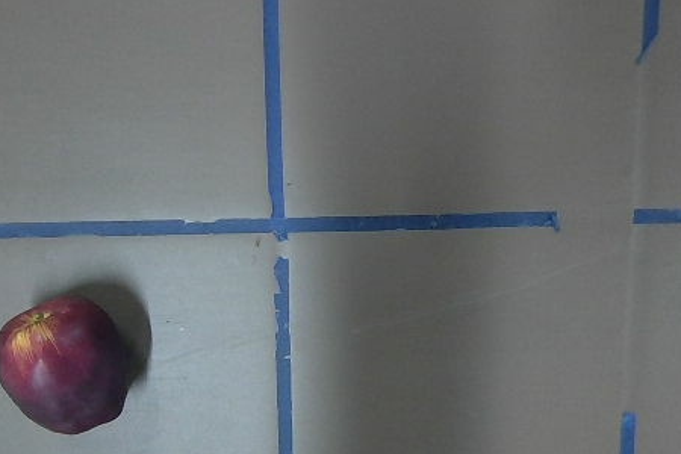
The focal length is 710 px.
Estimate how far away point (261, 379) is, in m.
0.486
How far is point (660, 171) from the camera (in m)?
0.458
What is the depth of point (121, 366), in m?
0.449
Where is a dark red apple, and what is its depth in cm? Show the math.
Pixel: (61, 354)
Endpoints: (34, 306), (94, 425)
Span in pixels = √((94 - 34)² + (425 - 306)²) = 133 px
True span ≈ 8.3 cm
Distance from the camera = focal length · true span / span in pixels = 710 · 8.3 / 133 = 44.3 cm
